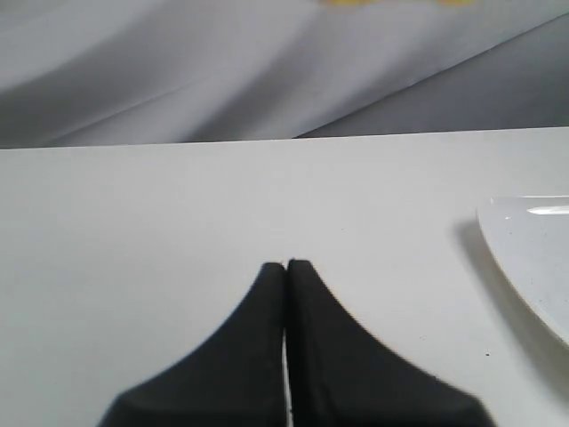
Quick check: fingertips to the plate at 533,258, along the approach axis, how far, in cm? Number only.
25.1
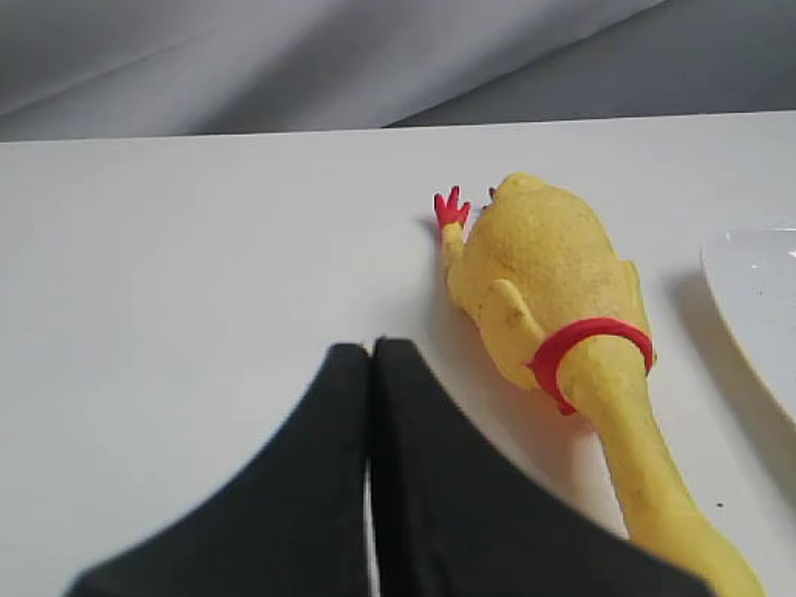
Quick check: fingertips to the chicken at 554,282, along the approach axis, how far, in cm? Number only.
20.3
